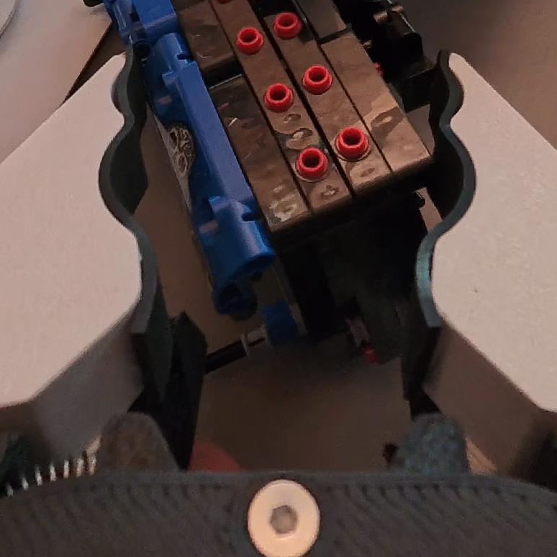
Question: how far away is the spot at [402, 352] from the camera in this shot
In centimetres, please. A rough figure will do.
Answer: roughly 14 cm

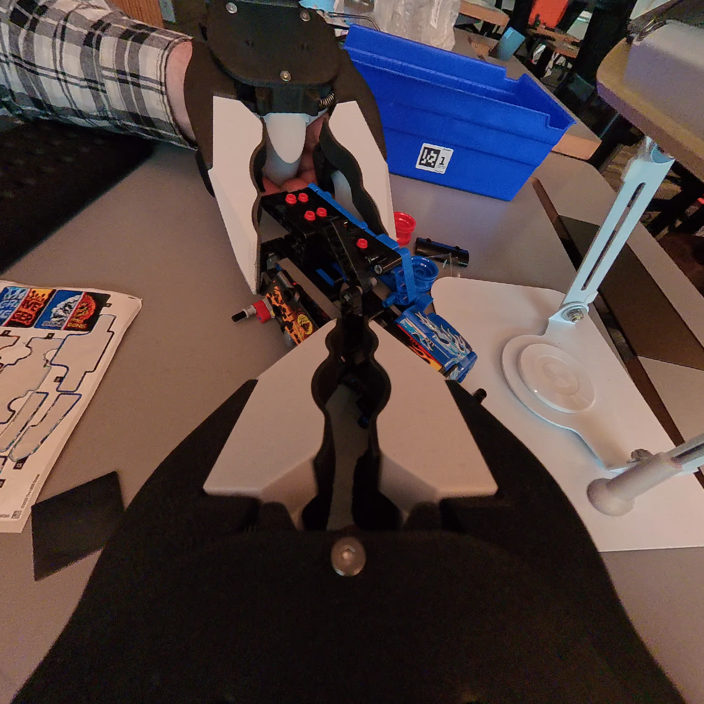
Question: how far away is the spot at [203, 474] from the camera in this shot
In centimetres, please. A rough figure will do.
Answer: roughly 7 cm

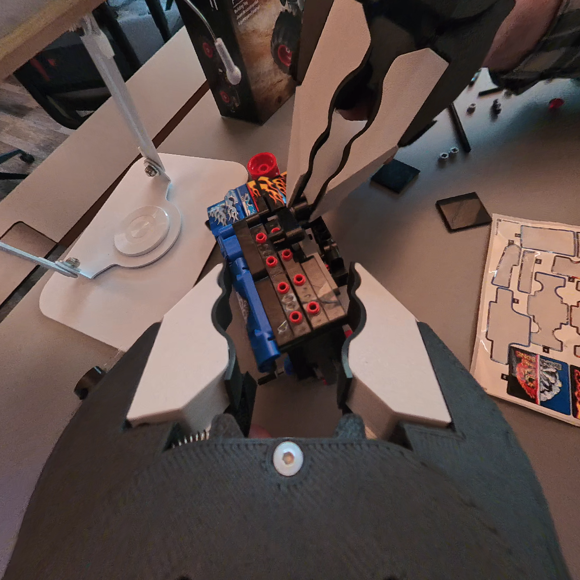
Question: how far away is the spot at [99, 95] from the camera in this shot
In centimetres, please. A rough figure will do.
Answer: roughly 84 cm

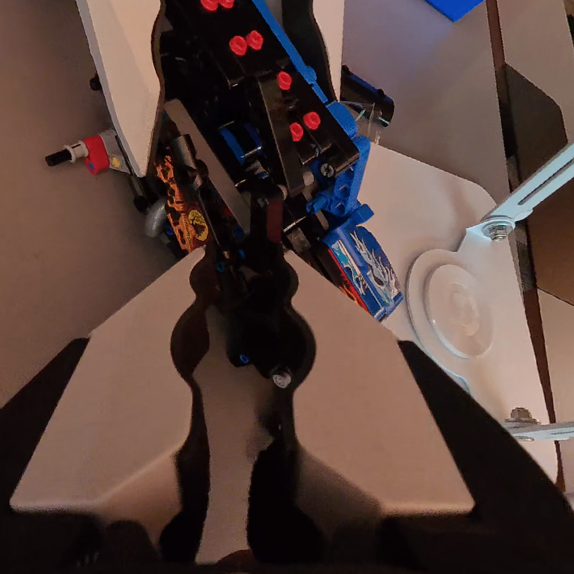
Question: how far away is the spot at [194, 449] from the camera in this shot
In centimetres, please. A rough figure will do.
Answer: roughly 7 cm

